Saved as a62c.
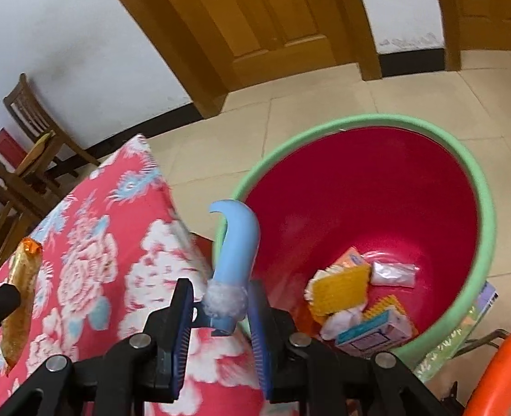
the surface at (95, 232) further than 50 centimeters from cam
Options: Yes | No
No
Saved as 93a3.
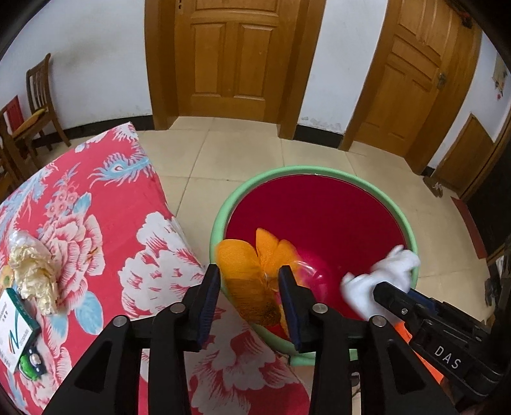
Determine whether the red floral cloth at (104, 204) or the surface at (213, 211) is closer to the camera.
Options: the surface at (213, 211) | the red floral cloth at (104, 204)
the red floral cloth at (104, 204)
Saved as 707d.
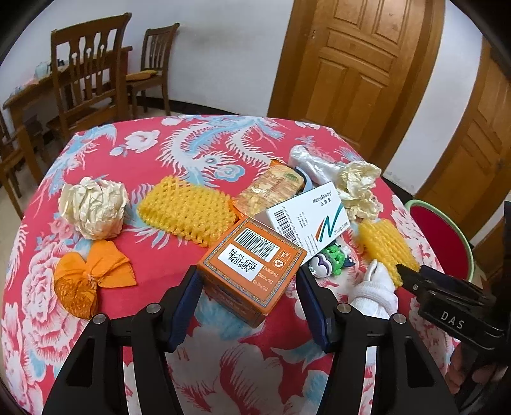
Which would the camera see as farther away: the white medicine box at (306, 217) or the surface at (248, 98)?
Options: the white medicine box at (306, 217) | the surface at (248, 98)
the surface at (248, 98)
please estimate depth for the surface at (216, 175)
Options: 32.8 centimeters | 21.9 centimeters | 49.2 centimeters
21.9 centimeters
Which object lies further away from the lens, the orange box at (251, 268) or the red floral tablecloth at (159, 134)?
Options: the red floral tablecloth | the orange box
the red floral tablecloth
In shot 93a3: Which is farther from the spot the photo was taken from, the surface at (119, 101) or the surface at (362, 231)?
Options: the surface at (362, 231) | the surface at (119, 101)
the surface at (119, 101)
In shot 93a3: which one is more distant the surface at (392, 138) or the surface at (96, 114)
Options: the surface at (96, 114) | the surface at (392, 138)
the surface at (392, 138)
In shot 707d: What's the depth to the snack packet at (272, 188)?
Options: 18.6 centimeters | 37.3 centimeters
18.6 centimeters
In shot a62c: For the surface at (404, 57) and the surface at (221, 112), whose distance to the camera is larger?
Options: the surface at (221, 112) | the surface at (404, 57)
the surface at (221, 112)
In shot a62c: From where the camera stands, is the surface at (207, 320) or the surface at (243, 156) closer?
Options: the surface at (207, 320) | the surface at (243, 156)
the surface at (207, 320)
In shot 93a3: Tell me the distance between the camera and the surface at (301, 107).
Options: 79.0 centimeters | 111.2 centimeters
111.2 centimeters
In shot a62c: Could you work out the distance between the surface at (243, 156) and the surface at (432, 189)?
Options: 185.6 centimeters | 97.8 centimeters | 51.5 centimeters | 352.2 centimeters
97.8 centimeters
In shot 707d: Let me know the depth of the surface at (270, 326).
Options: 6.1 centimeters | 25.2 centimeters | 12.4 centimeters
12.4 centimeters
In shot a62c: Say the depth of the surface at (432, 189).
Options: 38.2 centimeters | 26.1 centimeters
26.1 centimeters
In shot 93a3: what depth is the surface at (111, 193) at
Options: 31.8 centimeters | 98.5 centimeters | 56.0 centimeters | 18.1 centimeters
18.1 centimeters
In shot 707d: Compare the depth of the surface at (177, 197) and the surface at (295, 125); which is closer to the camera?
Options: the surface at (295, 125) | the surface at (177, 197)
the surface at (177, 197)
